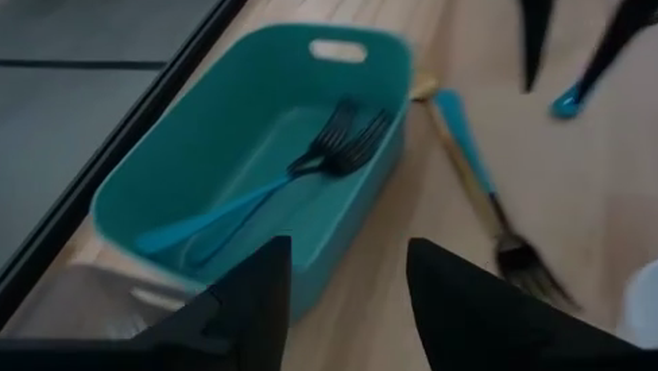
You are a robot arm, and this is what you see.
Between pixel <465, 145> and pixel <651, 223>, the one that lies farther from the camera is pixel <465, 145>.
The photo places pixel <651, 177> at a depth of 10.6 in.
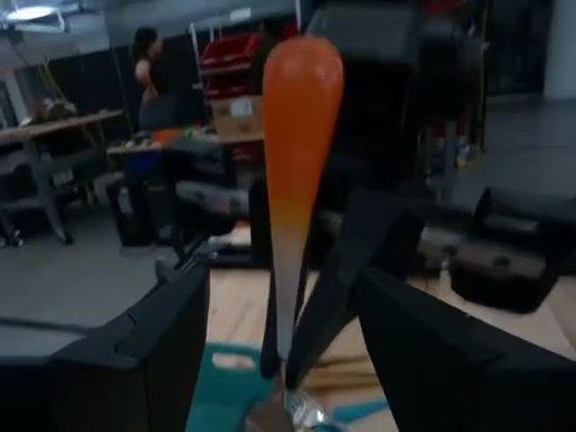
Between pixel <228, 130> and pixel <77, 53>, the one that lies farther from the camera is pixel <77, 53>.
The photo places pixel <467, 234> at a depth of 6.7 in.
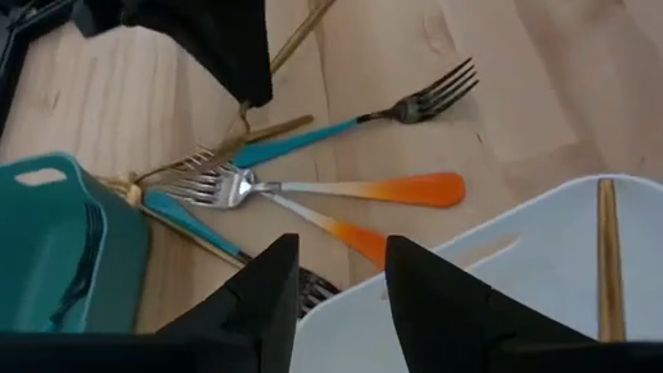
Between pixel <3, 169> and pixel <466, 222>, the one that lies farther from the camera is pixel <3, 169>.
The photo places pixel <497, 307> at a depth of 2.7 in.
